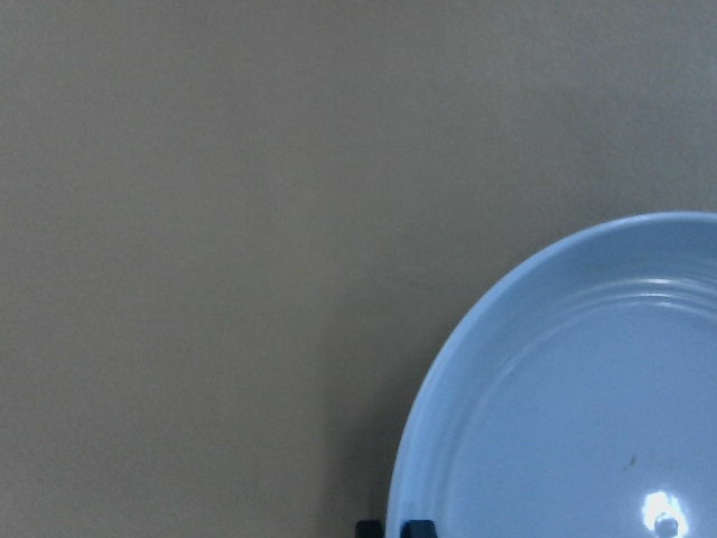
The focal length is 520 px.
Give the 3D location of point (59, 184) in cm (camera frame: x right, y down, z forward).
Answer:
(-9.2, -2.7, 16.1)

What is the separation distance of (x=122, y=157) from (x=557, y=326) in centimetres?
14.6

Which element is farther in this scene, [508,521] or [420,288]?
[420,288]

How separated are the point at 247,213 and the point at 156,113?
4.3 cm

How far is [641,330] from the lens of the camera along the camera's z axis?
0.540ft

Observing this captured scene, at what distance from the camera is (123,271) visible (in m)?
0.161

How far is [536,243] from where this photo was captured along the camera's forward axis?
0.599ft

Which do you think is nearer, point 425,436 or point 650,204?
point 425,436

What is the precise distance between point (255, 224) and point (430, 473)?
0.305 feet

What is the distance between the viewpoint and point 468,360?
157mm

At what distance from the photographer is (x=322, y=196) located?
0.567 feet

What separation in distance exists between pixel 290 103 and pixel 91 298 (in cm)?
8.9

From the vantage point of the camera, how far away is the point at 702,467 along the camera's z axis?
161 mm

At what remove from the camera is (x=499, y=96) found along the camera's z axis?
0.613 feet

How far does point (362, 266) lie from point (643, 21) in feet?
0.481

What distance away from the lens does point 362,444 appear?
165 millimetres

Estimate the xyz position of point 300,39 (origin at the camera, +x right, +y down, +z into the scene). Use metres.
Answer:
(-0.020, -0.079, 0.178)

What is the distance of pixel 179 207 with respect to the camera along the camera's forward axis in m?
0.165

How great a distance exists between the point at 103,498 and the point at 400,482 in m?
0.087

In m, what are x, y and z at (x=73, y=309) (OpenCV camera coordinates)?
(-0.086, 0.011, 0.157)
